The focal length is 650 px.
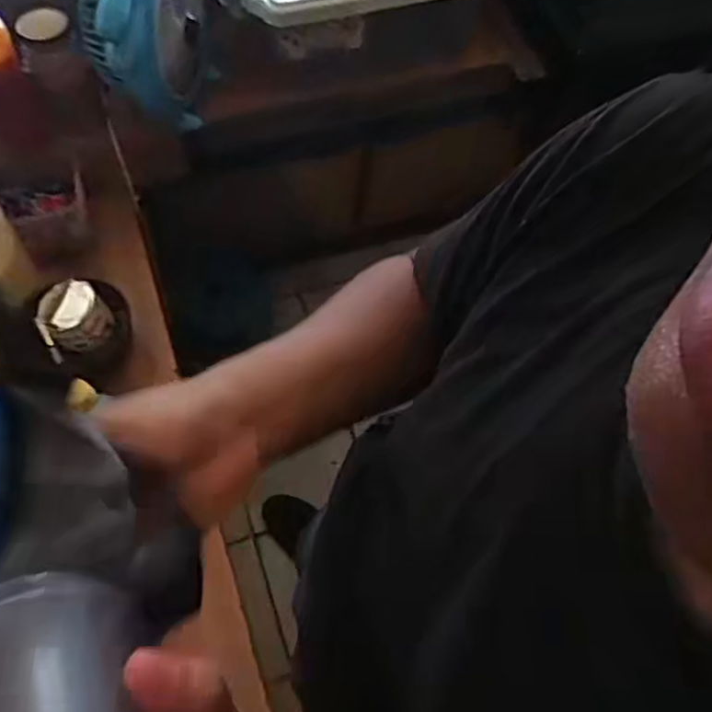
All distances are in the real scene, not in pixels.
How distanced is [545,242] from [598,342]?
0.063 metres

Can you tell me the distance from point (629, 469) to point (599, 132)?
15.5 cm

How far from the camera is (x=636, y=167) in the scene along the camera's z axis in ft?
0.889

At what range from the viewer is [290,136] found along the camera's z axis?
1.131 meters

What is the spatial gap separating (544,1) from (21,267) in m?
0.862

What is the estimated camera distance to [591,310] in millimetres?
260

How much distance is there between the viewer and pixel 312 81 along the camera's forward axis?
3.282 feet

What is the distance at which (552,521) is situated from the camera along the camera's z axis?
0.241 meters

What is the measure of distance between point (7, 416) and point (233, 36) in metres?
0.841

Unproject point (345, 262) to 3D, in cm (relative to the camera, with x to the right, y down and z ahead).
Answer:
(-2.9, -25.2, 176.9)

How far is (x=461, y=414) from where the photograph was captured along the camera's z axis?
307mm

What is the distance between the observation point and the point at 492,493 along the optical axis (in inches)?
10.57

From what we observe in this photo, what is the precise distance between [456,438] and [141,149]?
914mm

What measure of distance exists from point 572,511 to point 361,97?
3.079 feet

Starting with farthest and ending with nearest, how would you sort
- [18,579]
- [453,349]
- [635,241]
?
[453,349] > [635,241] > [18,579]

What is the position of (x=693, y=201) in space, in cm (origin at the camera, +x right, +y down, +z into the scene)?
(12.9, -5.9, 25.2)

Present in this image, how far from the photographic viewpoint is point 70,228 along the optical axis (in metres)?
0.919

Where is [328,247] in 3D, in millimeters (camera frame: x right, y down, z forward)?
(-74, -294, 1780)

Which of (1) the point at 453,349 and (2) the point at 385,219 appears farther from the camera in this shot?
(2) the point at 385,219

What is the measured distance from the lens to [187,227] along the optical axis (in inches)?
62.09

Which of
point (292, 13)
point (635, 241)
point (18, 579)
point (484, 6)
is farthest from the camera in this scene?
point (484, 6)

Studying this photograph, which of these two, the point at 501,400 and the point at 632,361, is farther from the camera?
the point at 501,400

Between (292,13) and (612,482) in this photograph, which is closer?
(612,482)
